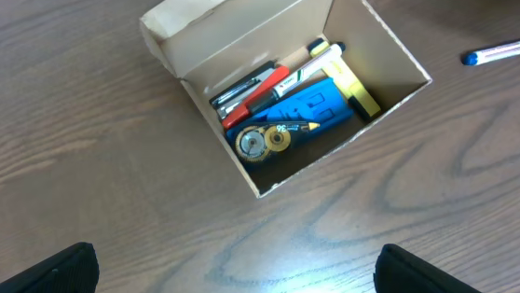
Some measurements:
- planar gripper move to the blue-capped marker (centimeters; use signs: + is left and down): (-29.8, -2.0)
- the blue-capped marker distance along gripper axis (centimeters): 29.6
